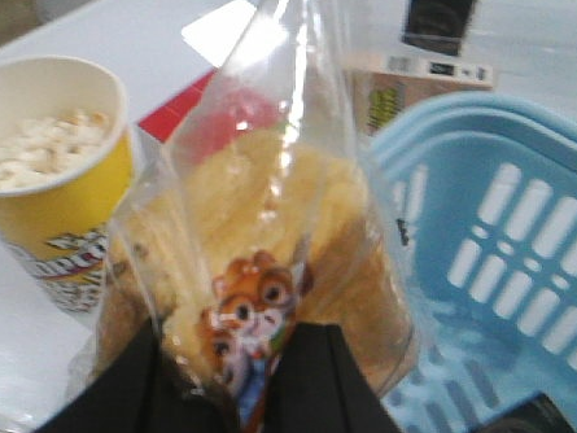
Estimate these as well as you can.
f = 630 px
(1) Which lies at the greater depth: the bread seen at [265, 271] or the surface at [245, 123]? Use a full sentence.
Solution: Comparing how far the bread seen at [265, 271] and the surface at [245, 123] are from the camera, the farther is the surface at [245, 123].
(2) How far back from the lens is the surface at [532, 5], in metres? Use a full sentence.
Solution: The depth of the surface at [532, 5] is 0.710 m.
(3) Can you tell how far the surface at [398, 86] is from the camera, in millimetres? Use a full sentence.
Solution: Along the camera's viewing axis, the surface at [398, 86] is 542 mm out.
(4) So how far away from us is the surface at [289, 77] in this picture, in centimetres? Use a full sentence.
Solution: Along the camera's viewing axis, the surface at [289, 77] is 13.2 cm out.
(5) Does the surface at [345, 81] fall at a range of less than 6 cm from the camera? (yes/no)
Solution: no
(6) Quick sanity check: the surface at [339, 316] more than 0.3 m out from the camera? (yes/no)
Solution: no
